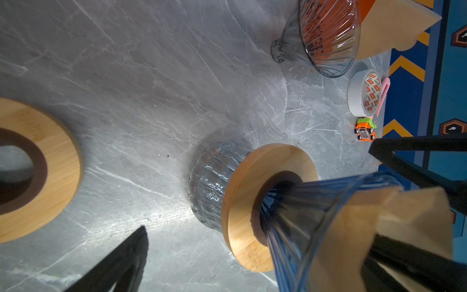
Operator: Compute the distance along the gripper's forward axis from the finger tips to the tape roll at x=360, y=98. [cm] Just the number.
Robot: 27.2
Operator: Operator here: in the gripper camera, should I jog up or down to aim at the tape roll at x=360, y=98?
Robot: up
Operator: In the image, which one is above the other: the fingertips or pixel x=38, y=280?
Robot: the fingertips
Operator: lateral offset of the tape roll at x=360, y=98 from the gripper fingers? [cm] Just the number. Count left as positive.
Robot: -27.8
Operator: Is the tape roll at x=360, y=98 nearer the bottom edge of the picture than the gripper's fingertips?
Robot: no
